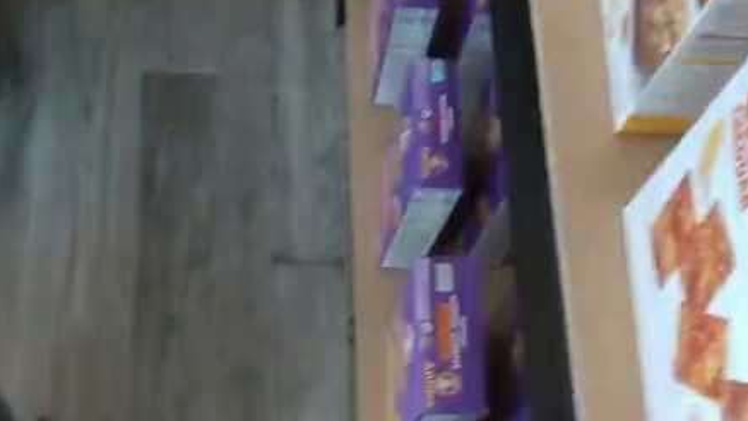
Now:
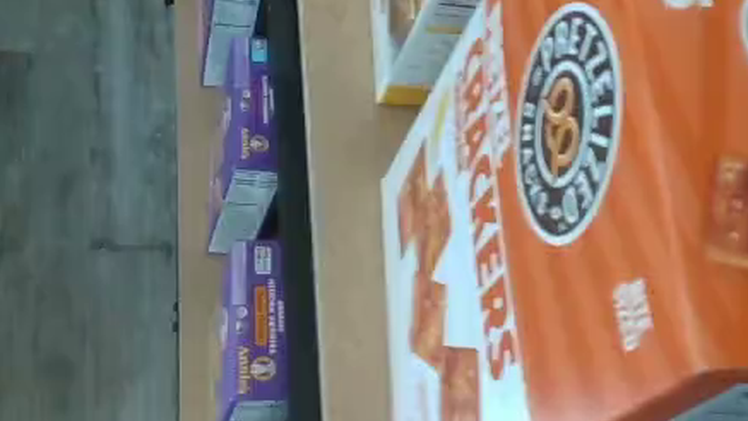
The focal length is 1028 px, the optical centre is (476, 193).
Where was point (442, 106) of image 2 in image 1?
[714, 139]
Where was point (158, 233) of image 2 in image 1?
[331, 248]
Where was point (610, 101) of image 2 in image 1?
out of view
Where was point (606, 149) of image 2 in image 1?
out of view
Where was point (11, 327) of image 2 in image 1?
[199, 337]
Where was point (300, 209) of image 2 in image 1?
[540, 236]
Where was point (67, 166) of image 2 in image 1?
[248, 183]
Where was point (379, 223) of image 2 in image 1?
[624, 251]
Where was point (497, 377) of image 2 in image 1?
out of view
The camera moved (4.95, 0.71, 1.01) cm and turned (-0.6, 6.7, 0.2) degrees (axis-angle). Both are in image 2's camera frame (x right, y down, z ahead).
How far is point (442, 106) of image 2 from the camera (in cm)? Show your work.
In image 1: (714, 139)
Lens distortion: small
Corrected for the turn = (714, 139) rotated by (0.6, -6.7, -0.2) degrees = (590, 129)
Shift in x = 590 - 442 = 148 px
Pixels from centre = 590 - 476 = 114 px
Depth = (focal length × move right - pixels from centre × move ahead) / shift = (1028 × 4.95 - 114 × 1.01) / 148 = (5088.6 - 115.14) / 148 = 4973.46 / 148 = 33.6 cm
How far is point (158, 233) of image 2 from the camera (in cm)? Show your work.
In image 1: (331, 248)
Lens distortion: small
Corrected for the turn = (331, 248) rotated by (0.6, -6.7, -0.2) degrees = (206, 239)
Shift in x = 206 - 158 = 48 px
Pixels from centre = 206 - 476 = -270 px
Depth = (focal length × move right - pixels from centre × move ahead) / shift = (1028 × 4.95 - (-270) × 1.01) / 48 = (5088.6 - (-272.7)) / 48 = 5361.3 / 48 = 111.7 cm
